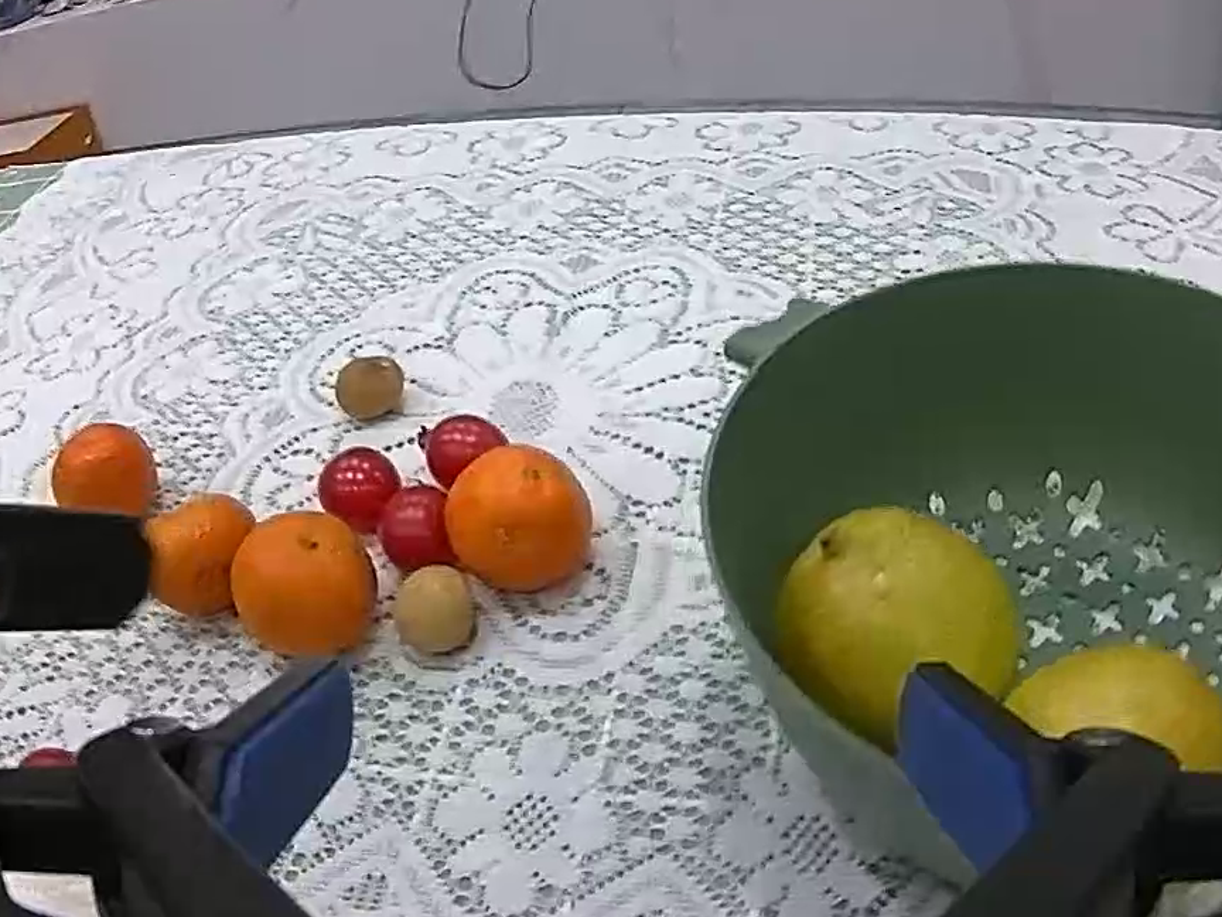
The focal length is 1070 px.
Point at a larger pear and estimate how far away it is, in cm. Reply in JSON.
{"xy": [894, 620], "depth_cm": 23.7}
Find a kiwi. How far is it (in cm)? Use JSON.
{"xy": [437, 606], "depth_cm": 31.7}
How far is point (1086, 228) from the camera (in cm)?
48.4
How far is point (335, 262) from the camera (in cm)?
54.1
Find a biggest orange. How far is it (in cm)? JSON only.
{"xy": [519, 518], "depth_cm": 32.3}
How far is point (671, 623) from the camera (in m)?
0.326
